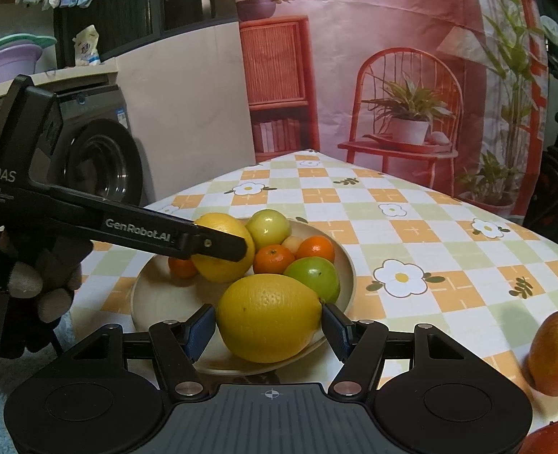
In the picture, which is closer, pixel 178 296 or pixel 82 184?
pixel 178 296

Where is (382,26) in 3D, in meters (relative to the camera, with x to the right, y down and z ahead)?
(0.327, -0.630, 0.623)

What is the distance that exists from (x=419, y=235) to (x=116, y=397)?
341 millimetres

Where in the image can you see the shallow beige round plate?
[151,293]

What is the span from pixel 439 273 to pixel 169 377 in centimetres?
27.2

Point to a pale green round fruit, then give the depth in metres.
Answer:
(268,228), 0.261 metres

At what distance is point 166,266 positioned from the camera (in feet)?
0.859

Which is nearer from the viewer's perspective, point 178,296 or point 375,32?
point 178,296

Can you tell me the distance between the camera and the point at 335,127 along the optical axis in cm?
81.5

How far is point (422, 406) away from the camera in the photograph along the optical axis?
0.142 ft

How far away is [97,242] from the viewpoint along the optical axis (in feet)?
1.138

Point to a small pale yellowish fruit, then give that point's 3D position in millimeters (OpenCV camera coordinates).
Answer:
(292,242), at (13, 15, 259)

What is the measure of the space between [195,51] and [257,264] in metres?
1.128

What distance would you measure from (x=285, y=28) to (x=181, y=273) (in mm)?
774

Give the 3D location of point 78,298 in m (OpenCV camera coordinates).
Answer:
(-0.232, 0.079, 0.241)

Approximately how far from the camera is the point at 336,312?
0.387ft

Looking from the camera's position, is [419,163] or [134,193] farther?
[134,193]

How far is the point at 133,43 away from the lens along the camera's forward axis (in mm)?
989

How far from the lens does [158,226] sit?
5.05 inches

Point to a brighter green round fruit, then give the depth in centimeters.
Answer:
[313,277], 19.1 centimeters

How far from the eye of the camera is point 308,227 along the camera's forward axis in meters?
0.282
